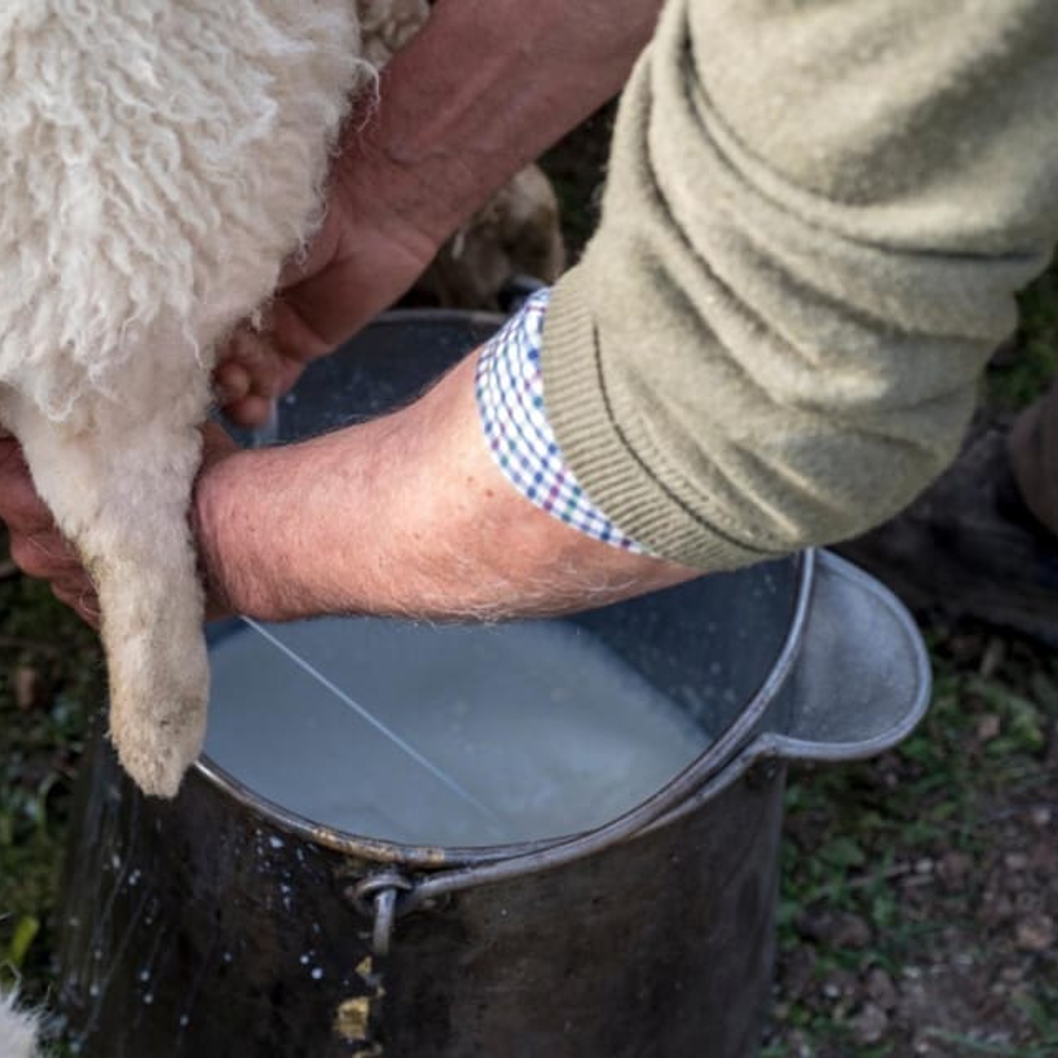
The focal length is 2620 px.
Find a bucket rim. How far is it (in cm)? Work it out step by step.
Pixel: (571, 840)
Edge pixels: (273, 825), (779, 691)
Span in pixels = sqrt((779 - 273)^2 + (825 - 691)^2) = 523 px
True span ≈ 24.3 cm
Depth = focal length * true span / span in pixels = 2620 * 24.3 / 523 = 121.7 cm
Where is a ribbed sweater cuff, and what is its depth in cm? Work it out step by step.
Pixel: (610, 452)
Edge pixels: (548, 313), (710, 571)
Span in pixels = sqrt((710 - 548)^2 + (571 - 313)^2) = 305 px
True span ≈ 11.4 cm
Depth = focal length * true span / span in pixels = 2620 * 11.4 / 305 = 97.9 cm
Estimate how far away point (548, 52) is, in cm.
125.6
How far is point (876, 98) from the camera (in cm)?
87.7
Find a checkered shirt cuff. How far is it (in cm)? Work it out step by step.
Pixel: (531, 425)
Edge pixels: (498, 333), (587, 534)
Span in pixels = sqrt((587 - 498)^2 + (534 - 333)^2) = 220 px
True span ≈ 8.6 cm
Depth = focal length * true span / span in pixels = 2620 * 8.6 / 220 = 102.4 cm
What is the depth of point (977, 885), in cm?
161.5
